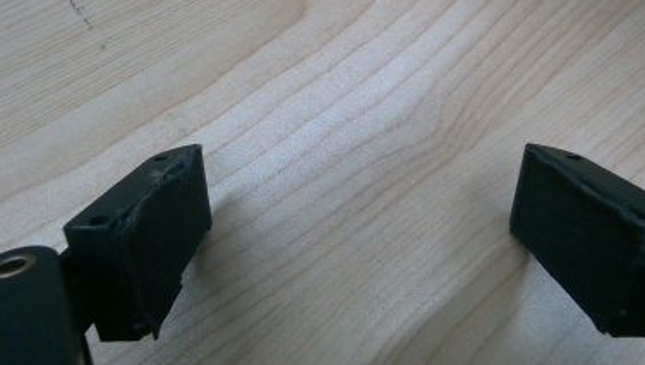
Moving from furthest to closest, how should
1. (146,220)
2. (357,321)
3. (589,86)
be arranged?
(589,86)
(357,321)
(146,220)

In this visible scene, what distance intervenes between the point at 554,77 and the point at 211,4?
120 millimetres

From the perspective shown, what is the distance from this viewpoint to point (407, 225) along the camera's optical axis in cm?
10.0

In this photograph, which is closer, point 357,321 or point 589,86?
point 357,321

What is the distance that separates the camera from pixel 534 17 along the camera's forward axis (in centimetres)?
12.7

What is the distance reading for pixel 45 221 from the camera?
0.102 meters

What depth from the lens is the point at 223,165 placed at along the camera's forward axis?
4.25 inches

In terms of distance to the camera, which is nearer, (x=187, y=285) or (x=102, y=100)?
(x=187, y=285)

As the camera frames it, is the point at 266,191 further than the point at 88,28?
No

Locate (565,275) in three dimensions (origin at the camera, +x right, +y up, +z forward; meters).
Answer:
(0.049, -0.019, 0.073)

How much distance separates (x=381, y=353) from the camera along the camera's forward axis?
0.289ft

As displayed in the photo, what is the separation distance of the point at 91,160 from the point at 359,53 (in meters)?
0.088

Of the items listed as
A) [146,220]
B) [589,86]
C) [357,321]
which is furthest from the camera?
[589,86]

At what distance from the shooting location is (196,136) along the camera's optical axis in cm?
11.2

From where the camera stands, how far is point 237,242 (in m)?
0.099

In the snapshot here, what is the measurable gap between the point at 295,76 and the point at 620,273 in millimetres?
97

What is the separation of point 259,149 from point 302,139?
0.042 ft

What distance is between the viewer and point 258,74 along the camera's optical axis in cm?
12.0

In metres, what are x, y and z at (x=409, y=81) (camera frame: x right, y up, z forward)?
(0.028, 0.032, 0.118)

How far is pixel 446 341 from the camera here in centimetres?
8.9

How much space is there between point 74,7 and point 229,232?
0.103m

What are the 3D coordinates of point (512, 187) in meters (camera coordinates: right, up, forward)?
(0.054, -0.001, 0.103)

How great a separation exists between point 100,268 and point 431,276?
2.86 inches
